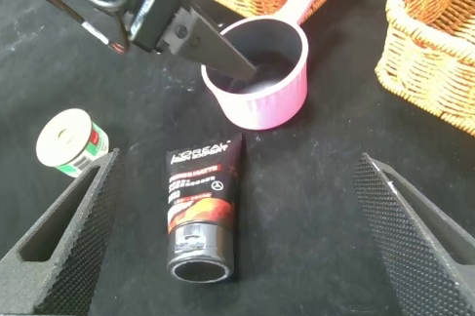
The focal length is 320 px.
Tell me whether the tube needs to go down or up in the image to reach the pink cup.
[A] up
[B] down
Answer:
A
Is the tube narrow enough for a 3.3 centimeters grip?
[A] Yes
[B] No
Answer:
B
